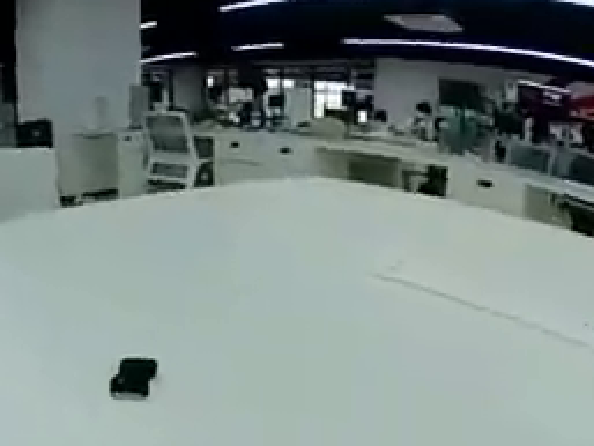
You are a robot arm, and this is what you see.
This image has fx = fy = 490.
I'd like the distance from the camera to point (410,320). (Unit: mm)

around 380 mm

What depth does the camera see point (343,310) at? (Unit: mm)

around 382 mm

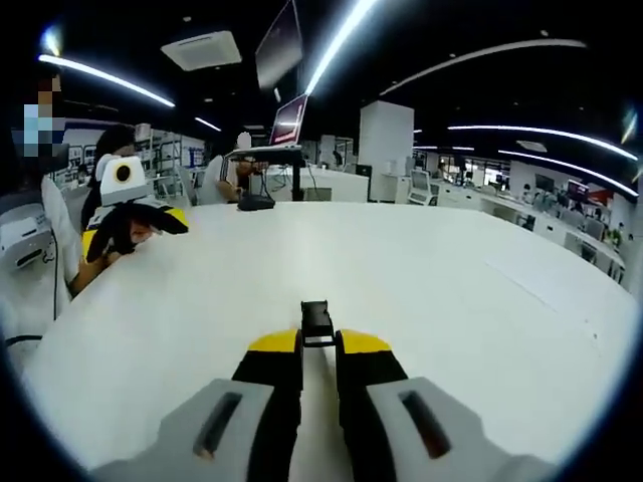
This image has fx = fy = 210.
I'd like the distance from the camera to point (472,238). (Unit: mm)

around 440 mm

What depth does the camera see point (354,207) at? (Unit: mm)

around 651 mm

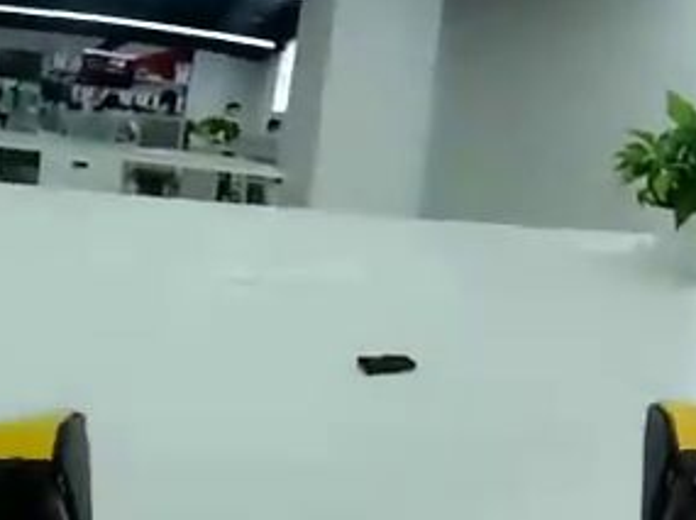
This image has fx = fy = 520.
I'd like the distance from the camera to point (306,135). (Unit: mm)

around 3042 mm

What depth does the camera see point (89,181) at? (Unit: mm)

around 2275 mm

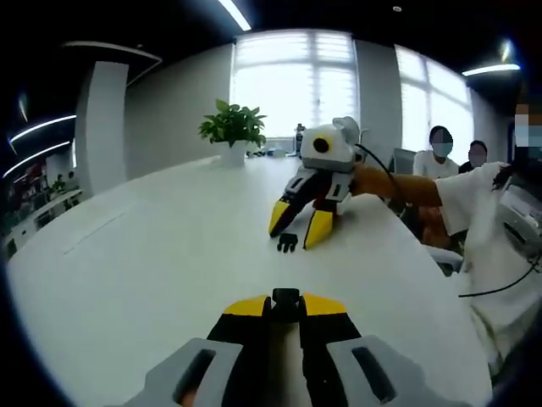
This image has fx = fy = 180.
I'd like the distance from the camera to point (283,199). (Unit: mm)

around 241 mm

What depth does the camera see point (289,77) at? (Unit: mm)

around 1858 mm

